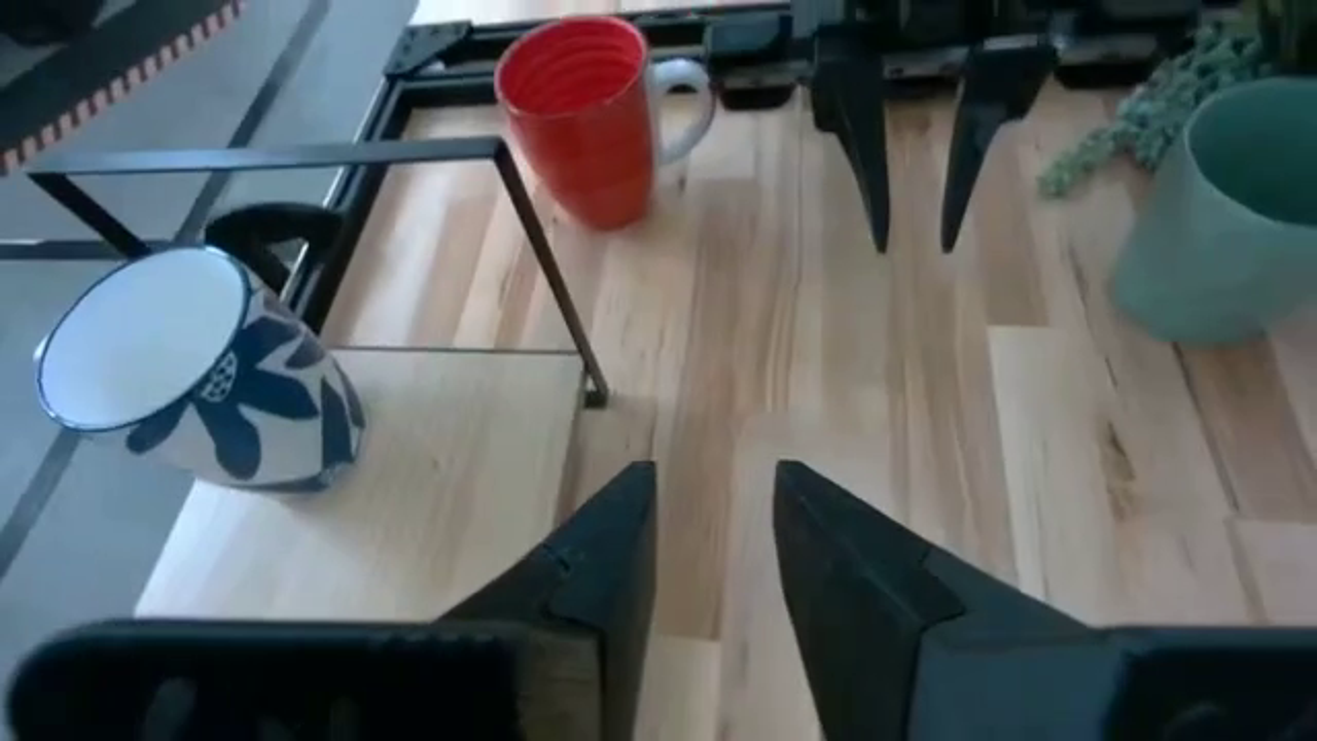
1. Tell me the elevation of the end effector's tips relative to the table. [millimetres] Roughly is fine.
221 millimetres
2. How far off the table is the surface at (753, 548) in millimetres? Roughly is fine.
0 millimetres
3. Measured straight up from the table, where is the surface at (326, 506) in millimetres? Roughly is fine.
45 millimetres
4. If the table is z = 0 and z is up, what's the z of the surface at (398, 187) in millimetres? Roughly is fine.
0 millimetres
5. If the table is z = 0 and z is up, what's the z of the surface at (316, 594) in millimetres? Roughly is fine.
45 millimetres
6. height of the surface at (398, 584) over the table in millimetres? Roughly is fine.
45 millimetres
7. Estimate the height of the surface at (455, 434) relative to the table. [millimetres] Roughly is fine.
45 millimetres
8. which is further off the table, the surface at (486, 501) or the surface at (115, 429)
The surface at (115, 429)
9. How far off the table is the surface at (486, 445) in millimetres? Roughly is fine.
44 millimetres
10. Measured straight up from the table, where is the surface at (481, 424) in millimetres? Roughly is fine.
44 millimetres
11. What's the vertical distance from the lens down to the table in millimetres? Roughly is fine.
326 millimetres
